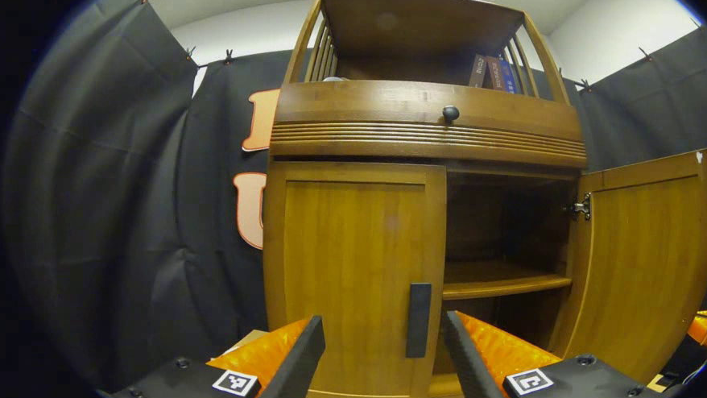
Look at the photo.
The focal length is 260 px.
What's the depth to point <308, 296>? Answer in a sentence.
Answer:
That's 35.9 cm.
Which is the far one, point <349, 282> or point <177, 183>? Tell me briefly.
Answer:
point <177, 183>
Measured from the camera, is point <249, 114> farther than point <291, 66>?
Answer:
Yes.
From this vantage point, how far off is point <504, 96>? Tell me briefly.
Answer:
About 34.6 cm from the camera.
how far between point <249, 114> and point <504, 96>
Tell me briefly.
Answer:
About 91.0 cm, straight-line.
